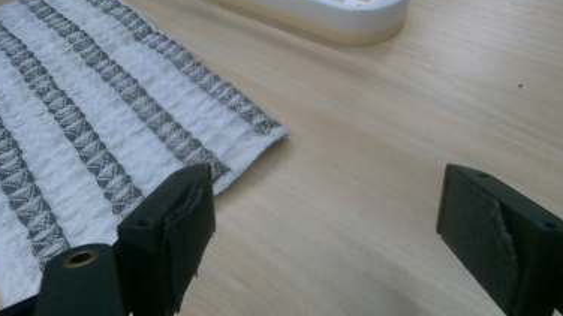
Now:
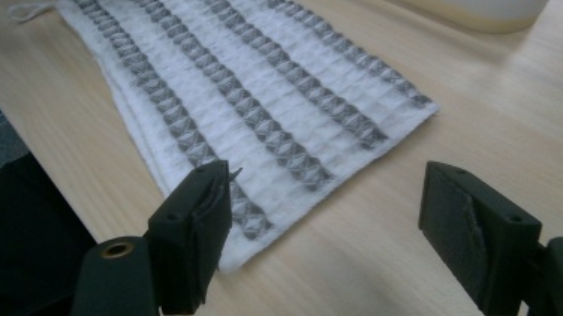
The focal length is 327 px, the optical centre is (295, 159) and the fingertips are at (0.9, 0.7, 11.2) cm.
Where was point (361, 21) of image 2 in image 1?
[232, 46]
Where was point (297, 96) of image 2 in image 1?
[147, 134]
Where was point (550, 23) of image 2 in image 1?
[414, 30]
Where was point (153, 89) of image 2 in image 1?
out of view
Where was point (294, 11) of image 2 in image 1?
[158, 42]
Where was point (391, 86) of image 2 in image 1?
[235, 114]
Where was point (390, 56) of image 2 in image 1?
[254, 80]
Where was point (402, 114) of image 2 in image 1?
[245, 143]
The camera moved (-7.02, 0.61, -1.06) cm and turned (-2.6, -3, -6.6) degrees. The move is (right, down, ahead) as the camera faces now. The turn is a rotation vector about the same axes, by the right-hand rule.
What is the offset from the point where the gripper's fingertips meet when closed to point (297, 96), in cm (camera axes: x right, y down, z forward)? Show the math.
Match in image 1: (147, 134)
Lens distortion: small
Without the rotation = (147, 134) rotated by (2.6, 3, 6.6) degrees = (171, 104)
Disparity in x = 171 - 297 = -126 px
Pixels from centre = 171 - 295 = -124 px
Depth = (focal length * move right - pixels from centre * move ahead) / disparity = (327 * (-7.02) - (-124) * (-1.06)) / (-126) = (-2295.54 - 131.44) / (-126) = -2426.98 / (-126) = 19.3 cm
Right of the camera = (x - centre x) * depth / focal length = (297 - 295) * 19.3 / 327 = 0.1 cm
Down from the camera = (y - centre y) * depth / focal length = (96 - 159) * 19.3 / 327 = -3.7 cm
Offset = (right, down, depth) - fingertips = (0.1, -3.7, 19.3) - (0.9, 0.7, 11.2) = (-0.8, -4.4, 8.1) cm
Would closing now pinch that exact spot? no
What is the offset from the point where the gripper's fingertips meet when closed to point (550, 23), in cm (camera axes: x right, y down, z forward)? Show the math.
Match in image 1: (414, 30)
Lens distortion: small
Without the rotation = (414, 30) rotated by (2.6, 3, 6.6) degrees = (452, 26)
Disparity in x = 452 - 550 = -98 px
Pixels from centre = 452 - 295 = 157 px
Depth = (focal length * move right - pixels from centre * move ahead) / disparity = (327 * (-7.02) - 157 * (-1.06)) / (-98) = (-2295.54 - (-166.42)) / (-98) = -2129.12 / (-98) = 21.7 cm
Right of the camera ≈ 17.1 cm
Down from the camera ≈ -9.2 cm
Offset = (right, down, depth) - fingertips = (17.1, -9.2, 21.7) - (0.9, 0.7, 11.2) = (16.2, -9.9, 10.5) cm
Would closing now pinch that exact spot? no
